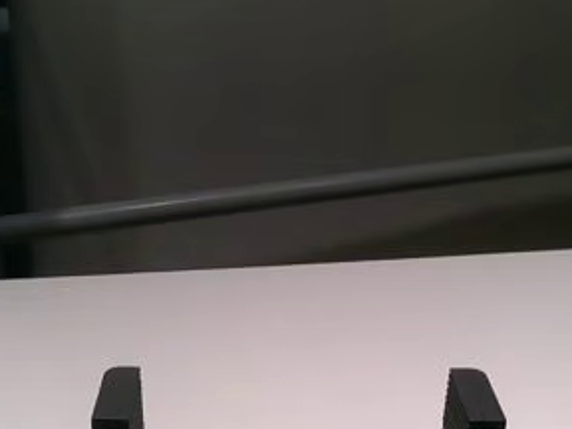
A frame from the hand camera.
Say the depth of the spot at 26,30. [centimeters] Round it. The camera depth at the spot at 26,30 is 74 cm.
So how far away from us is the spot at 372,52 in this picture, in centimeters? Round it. The camera sees the spot at 372,52 at a depth of 82 cm.
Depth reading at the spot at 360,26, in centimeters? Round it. Measured from the camera, the spot at 360,26 is 80 cm away.
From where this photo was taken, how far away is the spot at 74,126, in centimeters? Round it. The estimated depth of the spot at 74,126 from the camera is 81 cm.
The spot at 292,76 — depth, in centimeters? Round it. The camera sees the spot at 292,76 at a depth of 82 cm.
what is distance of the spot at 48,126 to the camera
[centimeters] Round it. From where the picture was taken, the spot at 48,126 is about 80 cm away.
